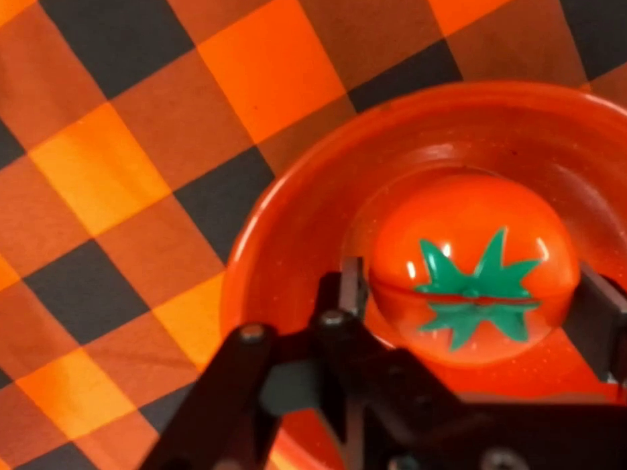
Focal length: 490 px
Input: Of the two, the red bowl at pixel column 507, row 119 and the checked cloth at pixel column 96, row 175, which is closest to the camera? Tell me briefly.
Output: the red bowl
Input: Any idea how wide the tomato at pixel column 474, row 206 is, in mm? Tell me briefly.
Output: Around 60mm across.
Input: What distance separates the tomato at pixel column 474, row 206 from the camera, in mm? Tell me briefly.
Output: Roughly 141mm from the viewpoint.
Input: Tell me how far it is between the tomato at pixel column 474, row 206 and the red bowl at pixel column 507, row 119. (Unit: mm) Tell me briefly.
Output: Approximately 27mm.
